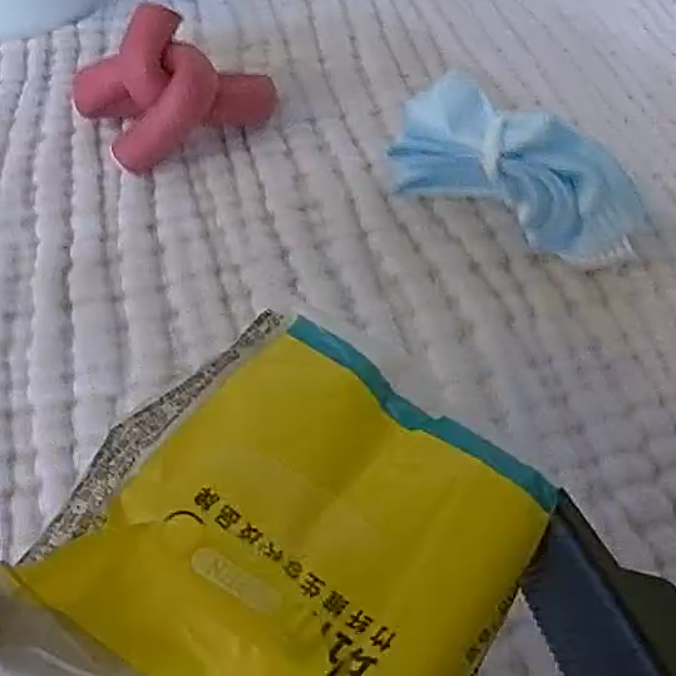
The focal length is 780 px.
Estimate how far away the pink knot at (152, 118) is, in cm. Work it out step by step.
Physical size ≈ 4.3 cm
Edge pixels: (114, 160), (209, 57)
Size in pixels = √((209 − 114)² + (160 − 57)²) = 140 px
Distance from the camera = focal length × physical size / size in pixels = 780 × 4.3 / 140 = 24.0 cm
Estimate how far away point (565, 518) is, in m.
0.102
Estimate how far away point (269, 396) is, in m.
0.111
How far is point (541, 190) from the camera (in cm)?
20.0
